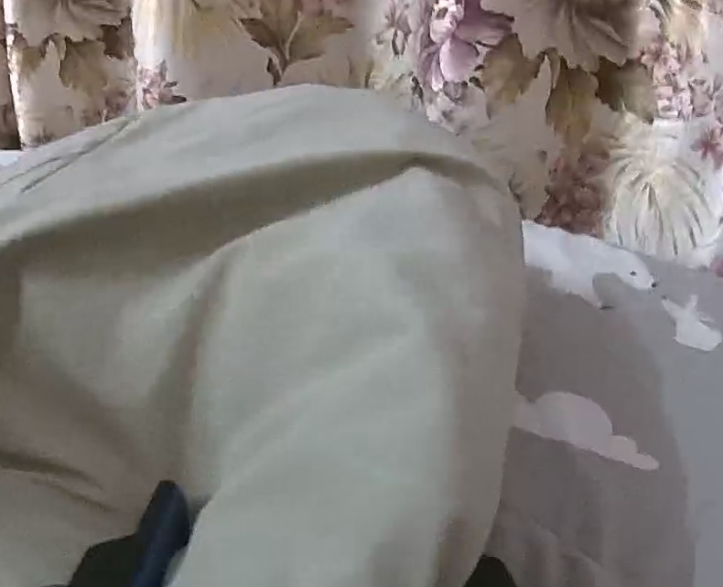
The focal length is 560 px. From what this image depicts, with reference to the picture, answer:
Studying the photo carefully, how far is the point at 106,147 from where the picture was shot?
0.19m

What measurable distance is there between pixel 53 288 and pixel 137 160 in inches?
2.29

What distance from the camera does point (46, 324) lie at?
0.14m

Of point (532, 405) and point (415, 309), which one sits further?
point (532, 405)

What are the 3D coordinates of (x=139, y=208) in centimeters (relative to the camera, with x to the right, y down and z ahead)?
(-6.0, -2.4, 14.4)

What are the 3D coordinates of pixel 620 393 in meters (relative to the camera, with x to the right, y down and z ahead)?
(0.125, 0.045, 0.247)

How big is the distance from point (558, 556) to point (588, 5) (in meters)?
0.44

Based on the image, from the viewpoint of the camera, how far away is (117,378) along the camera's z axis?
5.14 inches

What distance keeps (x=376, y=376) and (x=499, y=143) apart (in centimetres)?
39.4

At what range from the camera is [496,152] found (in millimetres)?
461

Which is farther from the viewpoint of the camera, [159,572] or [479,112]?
[479,112]

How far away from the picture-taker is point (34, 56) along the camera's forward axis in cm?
53.4

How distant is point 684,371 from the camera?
26.6cm

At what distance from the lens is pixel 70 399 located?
132 millimetres

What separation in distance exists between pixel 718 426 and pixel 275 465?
0.763 ft

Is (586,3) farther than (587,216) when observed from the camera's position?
No

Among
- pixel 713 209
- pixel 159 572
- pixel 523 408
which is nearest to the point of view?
pixel 159 572

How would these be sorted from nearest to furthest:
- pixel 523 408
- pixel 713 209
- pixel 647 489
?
pixel 647 489, pixel 523 408, pixel 713 209

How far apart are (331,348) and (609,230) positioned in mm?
465

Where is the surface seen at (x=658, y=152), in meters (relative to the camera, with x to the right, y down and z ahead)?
(0.265, -0.130, 0.440)

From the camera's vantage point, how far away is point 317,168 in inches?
6.17

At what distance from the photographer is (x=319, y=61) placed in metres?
0.52
